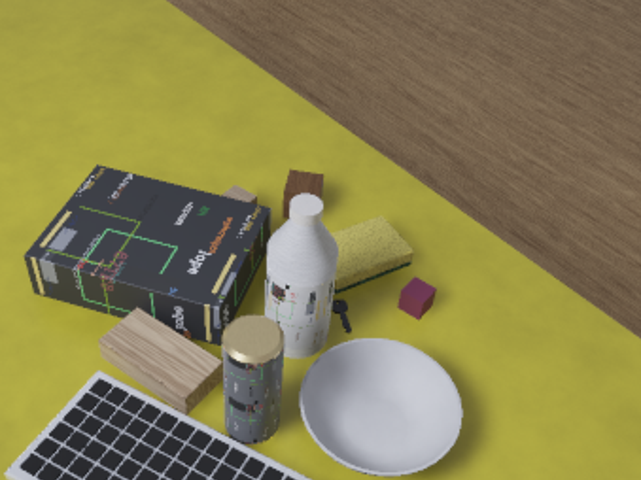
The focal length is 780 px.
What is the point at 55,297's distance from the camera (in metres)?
0.84

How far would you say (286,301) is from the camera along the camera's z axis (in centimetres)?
75.3

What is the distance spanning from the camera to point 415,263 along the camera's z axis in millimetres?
925

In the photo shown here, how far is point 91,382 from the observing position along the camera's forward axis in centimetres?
75.4

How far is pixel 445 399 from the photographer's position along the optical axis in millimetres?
753

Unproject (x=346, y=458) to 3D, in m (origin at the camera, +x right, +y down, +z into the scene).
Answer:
(0.024, 0.201, 0.717)

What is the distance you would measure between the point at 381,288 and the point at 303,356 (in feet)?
0.45

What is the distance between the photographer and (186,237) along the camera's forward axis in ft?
2.76

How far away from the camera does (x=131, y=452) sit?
2.296 ft

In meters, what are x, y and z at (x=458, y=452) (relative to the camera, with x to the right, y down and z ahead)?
(0.132, 0.203, 0.745)

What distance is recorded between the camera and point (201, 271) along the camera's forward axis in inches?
31.80

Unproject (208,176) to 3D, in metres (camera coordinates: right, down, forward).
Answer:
(-0.144, -0.081, 1.011)

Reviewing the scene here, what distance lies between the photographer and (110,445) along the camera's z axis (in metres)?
0.71
